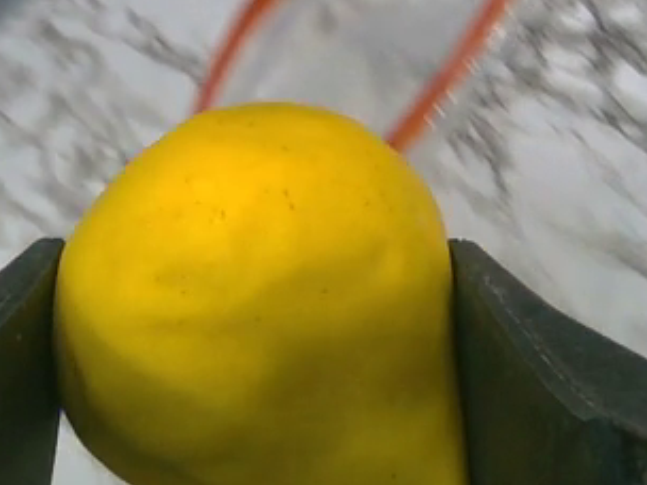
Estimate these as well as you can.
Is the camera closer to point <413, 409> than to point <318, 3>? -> yes
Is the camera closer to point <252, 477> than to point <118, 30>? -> yes
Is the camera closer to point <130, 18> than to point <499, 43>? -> no
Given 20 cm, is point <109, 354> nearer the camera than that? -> yes
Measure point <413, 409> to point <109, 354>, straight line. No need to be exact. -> About 4 cm apart.
